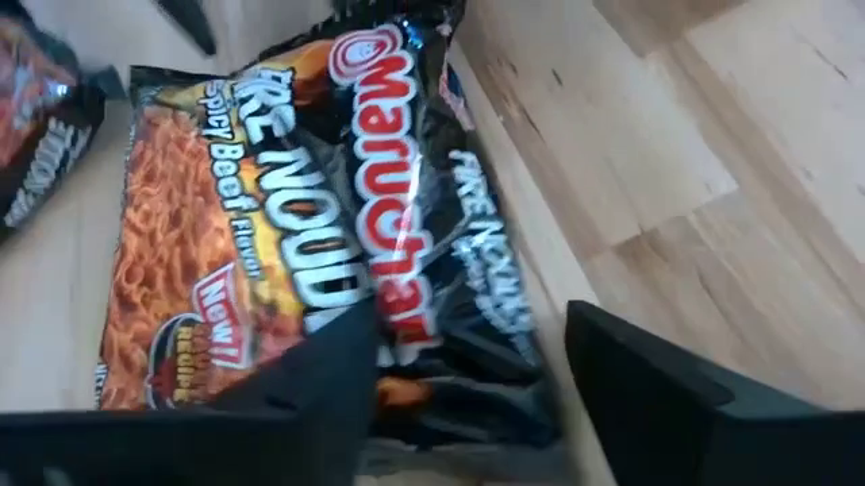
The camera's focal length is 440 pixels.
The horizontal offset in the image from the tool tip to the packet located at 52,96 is 17.1 centimeters to the left.
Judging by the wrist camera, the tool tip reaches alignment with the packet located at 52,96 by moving up.
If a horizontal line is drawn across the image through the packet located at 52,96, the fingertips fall below it.
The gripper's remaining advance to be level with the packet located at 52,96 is 9.2 centimeters.
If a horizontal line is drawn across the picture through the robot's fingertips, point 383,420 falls below it.
